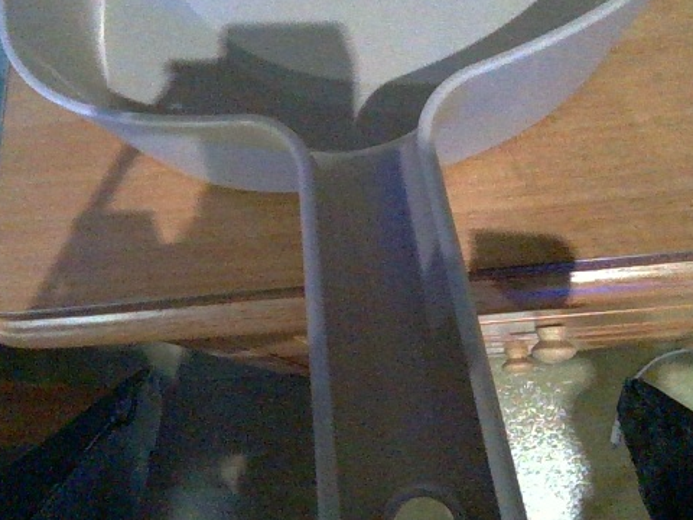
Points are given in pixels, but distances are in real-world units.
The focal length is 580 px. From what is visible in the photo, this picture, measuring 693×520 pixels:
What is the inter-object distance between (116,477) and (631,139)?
179 mm

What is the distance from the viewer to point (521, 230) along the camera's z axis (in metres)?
0.185

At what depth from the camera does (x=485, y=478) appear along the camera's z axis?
3.47 inches

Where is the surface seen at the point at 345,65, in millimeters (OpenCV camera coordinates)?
(0, -70, 209)

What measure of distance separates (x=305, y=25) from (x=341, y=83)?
0.029m

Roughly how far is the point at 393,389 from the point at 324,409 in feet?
0.070

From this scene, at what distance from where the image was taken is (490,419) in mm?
90

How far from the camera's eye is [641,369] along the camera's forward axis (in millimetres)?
640

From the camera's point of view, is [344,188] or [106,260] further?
[106,260]

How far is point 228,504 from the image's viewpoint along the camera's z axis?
0.703m

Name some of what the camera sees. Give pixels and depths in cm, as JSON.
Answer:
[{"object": "pale dustpan", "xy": [308, 49], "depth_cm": 21.4}, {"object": "wooden table", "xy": [686, 136], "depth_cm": 18.6}]

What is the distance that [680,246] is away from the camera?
17.7cm

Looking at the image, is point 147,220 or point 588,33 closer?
point 588,33

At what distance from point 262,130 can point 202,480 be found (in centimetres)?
68.1

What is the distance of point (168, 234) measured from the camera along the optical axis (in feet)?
0.667

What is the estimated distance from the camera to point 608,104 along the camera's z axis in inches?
7.54

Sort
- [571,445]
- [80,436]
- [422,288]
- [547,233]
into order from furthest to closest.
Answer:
[571,445], [547,233], [422,288], [80,436]

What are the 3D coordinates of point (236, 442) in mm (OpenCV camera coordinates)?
(-140, 232, 722)
